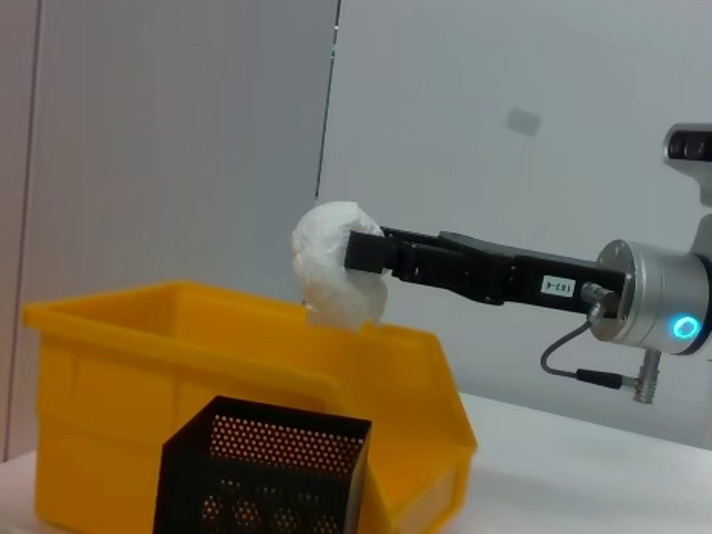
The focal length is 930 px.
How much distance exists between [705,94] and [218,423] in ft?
1.947

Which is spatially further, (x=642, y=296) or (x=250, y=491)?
(x=642, y=296)

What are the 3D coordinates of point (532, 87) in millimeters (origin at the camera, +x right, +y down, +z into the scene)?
(166, -170, 875)

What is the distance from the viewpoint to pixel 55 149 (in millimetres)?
593

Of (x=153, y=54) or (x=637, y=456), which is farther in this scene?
(x=637, y=456)

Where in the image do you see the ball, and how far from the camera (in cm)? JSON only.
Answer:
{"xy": [339, 263], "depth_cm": 51.4}

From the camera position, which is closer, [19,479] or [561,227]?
[19,479]

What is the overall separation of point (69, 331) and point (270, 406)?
12.9cm

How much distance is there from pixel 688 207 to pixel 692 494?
0.899 ft

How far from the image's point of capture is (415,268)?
1.695 ft

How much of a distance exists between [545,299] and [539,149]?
387mm

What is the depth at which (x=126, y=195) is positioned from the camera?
26.20 inches

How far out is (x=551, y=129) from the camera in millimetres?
872

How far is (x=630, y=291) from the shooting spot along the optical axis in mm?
510

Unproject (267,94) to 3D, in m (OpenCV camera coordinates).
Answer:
(-0.079, -0.154, 0.831)

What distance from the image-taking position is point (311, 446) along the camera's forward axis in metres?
0.412

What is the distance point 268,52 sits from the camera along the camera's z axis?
0.823 m

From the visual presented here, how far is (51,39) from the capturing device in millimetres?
574
